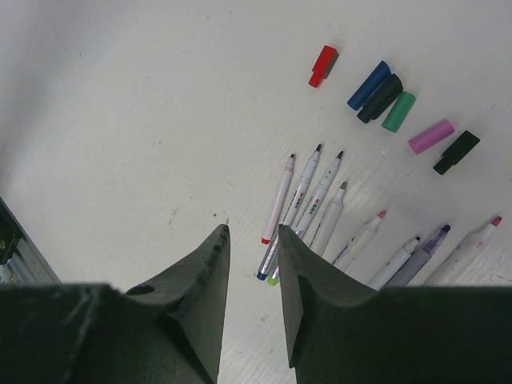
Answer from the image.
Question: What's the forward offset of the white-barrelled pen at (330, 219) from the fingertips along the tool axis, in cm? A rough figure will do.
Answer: 7 centimetres in the pointing direction.

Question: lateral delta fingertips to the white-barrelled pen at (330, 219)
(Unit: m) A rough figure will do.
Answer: Roughly 0.06 metres to the right for the white-barrelled pen at (330, 219).

